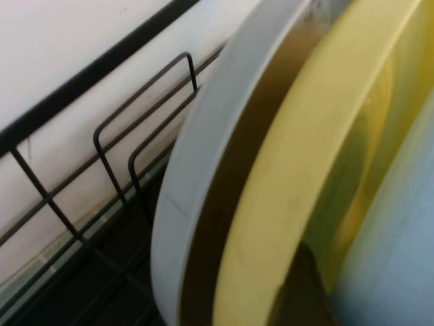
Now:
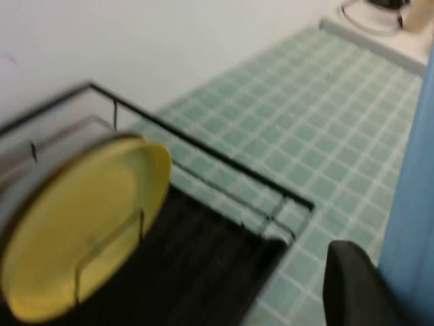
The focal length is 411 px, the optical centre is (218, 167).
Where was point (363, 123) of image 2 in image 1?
out of view
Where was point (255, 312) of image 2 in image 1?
out of view
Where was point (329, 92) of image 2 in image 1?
out of view
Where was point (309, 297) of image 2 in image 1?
out of view
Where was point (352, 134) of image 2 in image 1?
out of view
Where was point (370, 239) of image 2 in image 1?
out of view
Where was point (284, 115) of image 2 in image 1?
out of view
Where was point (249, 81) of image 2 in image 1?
out of view
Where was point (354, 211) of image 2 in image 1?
out of view
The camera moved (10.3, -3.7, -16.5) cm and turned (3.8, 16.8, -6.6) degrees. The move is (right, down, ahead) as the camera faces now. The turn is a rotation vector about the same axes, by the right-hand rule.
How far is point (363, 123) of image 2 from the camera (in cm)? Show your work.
In image 1: out of view, so can't triangulate
Depth ≈ 83.9 cm
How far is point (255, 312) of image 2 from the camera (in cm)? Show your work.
In image 1: out of view, so can't triangulate
Depth ≈ 47.7 cm
